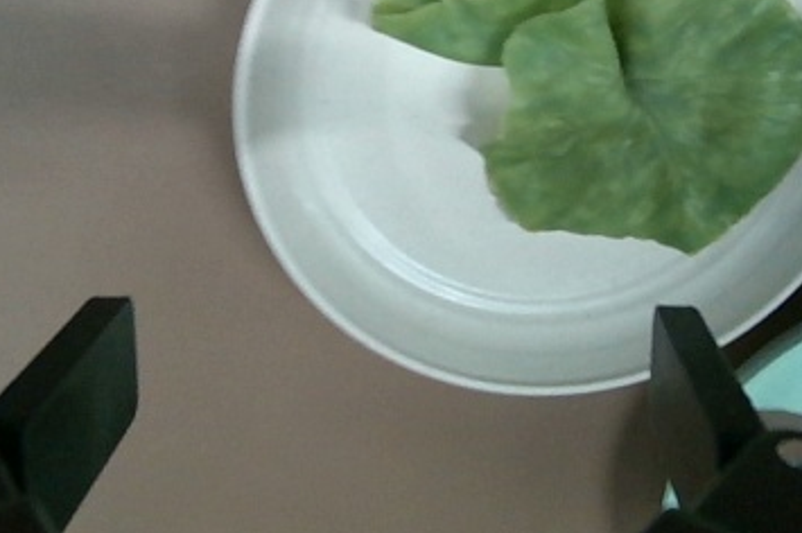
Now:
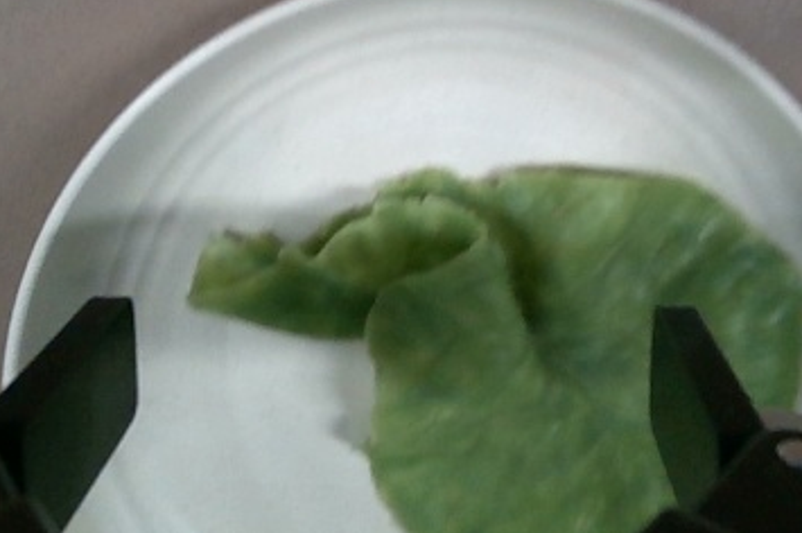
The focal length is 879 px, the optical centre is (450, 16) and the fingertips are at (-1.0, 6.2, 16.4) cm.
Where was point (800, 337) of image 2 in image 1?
out of view
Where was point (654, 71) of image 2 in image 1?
out of view
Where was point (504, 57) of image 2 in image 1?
out of view
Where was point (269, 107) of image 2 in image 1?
out of view
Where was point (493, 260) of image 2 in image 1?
[602, 11]
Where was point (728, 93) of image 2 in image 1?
out of view
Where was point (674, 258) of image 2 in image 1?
[731, 27]
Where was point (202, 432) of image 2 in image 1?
[362, 128]
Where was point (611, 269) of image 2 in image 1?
[685, 29]
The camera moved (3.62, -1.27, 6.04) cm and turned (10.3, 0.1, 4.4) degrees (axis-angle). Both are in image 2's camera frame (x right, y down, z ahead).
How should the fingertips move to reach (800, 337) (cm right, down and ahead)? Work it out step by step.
In image 1: out of view, so can't triangulate
Depth ≈ 20.9 cm
Right of the camera = (x - centre x) * depth / focal length = (800 - 450) * 20.9 / 879 = 8.3 cm
Down from the camera = (y - centre y) * depth / focal length = (337 - 16) * 20.9 / 879 = 7.6 cm
From the fingertips = (right, down, depth) - fingertips = (8.3, 7.6, 20.9) - (-1.0, 6.2, 16.4) = (9.3, 1.4, 4.5) cm
Would closing now pinch that exact spot? no
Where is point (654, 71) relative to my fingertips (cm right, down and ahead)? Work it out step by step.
In image 1: out of view, so can't triangulate
Depth ≈ 20.1 cm
Right of the camera = (x - centre x) * depth / focal length = (654 - 450) * 20.1 / 879 = 4.7 cm
Down from the camera = (y - centre y) * depth / focal length = (71 - 16) * 20.1 / 879 = 1.3 cm
From the fingertips = (right, down, depth) - fingertips = (4.7, 1.3, 20.1) - (-1.0, 6.2, 16.4) = (5.7, -4.9, 3.7) cm
Would closing now pinch that exact spot? no
